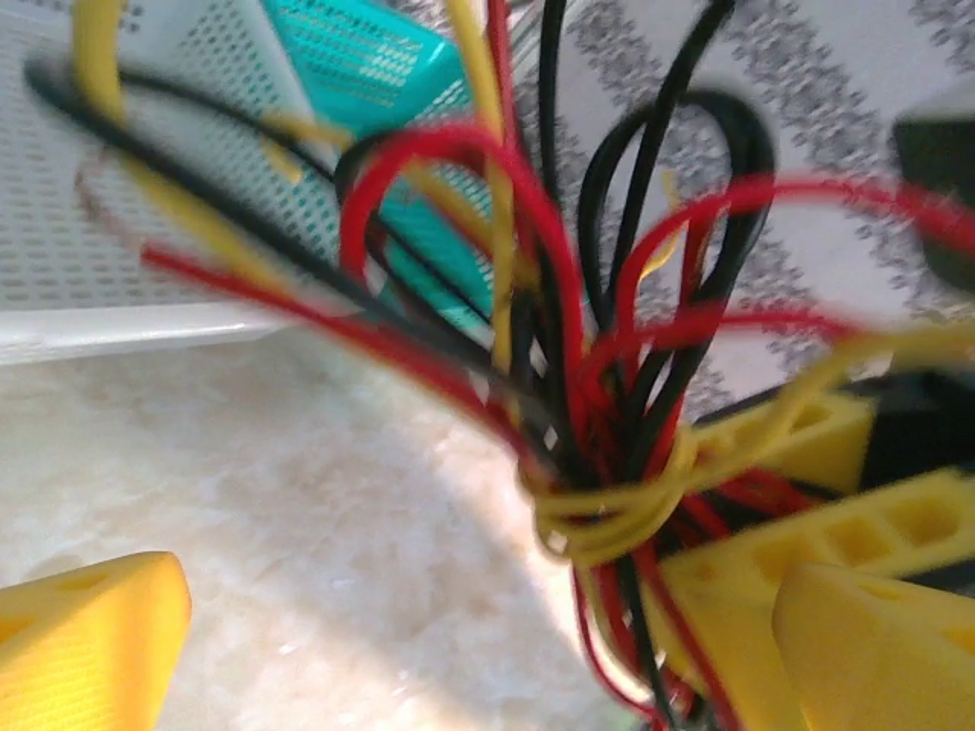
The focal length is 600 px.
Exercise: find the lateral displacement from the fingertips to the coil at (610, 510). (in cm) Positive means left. -2.4
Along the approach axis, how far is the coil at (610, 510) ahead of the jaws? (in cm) 2.1
